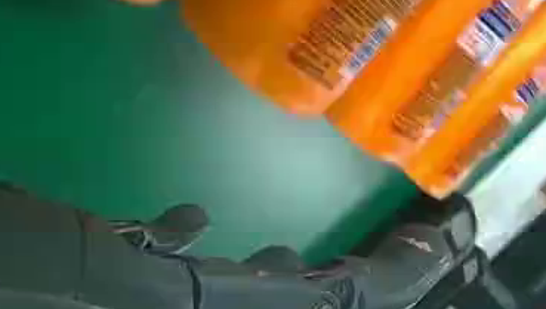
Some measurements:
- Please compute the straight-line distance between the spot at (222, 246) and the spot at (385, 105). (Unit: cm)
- Approximately 22.5 centimeters
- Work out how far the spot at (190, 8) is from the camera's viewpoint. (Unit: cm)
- Approximately 26.7 centimeters
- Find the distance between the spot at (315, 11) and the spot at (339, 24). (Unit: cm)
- Approximately 1.3 centimeters
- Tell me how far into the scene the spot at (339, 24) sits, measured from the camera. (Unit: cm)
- Approximately 25.4 centimeters
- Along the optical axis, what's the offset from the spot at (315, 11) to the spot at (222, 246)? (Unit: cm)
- Approximately 27.9 centimeters
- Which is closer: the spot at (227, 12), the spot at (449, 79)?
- The spot at (227, 12)
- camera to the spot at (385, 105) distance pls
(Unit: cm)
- Approximately 35.3 centimeters
